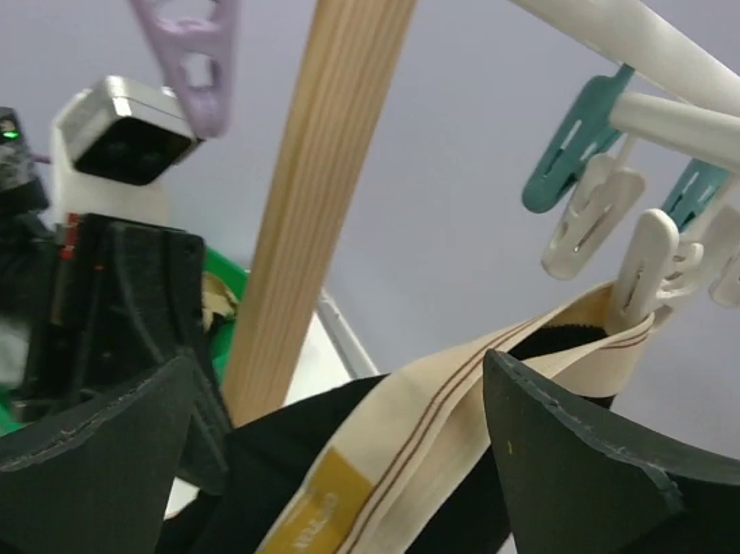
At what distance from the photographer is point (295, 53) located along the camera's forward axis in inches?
29.24

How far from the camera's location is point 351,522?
7.31 inches

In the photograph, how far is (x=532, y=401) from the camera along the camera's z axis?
10.7 centimetres

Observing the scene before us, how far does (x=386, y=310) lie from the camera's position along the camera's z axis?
0.75 m

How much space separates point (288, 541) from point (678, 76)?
233 millimetres

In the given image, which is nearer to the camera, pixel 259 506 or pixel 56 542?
pixel 56 542

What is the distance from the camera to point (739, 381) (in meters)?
0.36

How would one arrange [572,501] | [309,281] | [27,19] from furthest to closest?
[27,19], [309,281], [572,501]

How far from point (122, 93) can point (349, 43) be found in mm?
103

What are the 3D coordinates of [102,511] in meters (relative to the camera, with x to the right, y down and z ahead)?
(-0.048, 0.042, 0.092)

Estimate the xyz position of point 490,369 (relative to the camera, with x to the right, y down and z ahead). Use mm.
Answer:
(32, 24, 140)

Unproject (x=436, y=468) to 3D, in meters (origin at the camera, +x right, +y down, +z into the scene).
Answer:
(0.023, 0.065, 0.180)

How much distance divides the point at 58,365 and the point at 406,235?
527 mm

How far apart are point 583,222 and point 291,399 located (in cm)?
50.3

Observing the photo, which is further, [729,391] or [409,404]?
[729,391]

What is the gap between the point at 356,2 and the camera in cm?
24.1

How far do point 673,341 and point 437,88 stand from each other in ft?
1.35

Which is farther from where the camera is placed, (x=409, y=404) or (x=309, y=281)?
(x=309, y=281)

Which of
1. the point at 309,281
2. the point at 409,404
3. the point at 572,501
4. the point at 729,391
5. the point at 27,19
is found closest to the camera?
the point at 572,501

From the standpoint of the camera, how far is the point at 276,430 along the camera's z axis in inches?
8.43

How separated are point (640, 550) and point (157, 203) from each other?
253mm

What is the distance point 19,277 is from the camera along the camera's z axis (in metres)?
0.26

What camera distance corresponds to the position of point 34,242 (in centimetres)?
26.7
